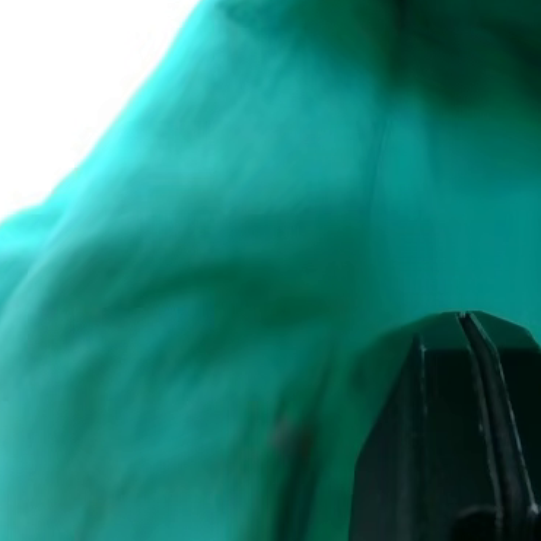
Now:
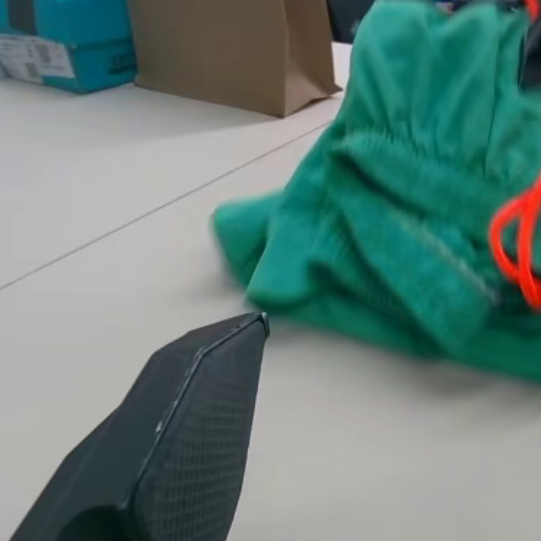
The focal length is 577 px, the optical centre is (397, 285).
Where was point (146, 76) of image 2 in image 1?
out of view
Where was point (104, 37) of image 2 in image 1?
out of view
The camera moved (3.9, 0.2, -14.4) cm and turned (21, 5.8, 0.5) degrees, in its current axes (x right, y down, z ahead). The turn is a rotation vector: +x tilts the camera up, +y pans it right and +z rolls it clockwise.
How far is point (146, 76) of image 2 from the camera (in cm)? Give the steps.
In image 1: out of view, so can't triangulate
Estimated depth ≈ 62.0 cm
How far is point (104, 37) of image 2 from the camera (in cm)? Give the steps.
In image 1: out of view, so can't triangulate
Estimated depth ≈ 58.3 cm
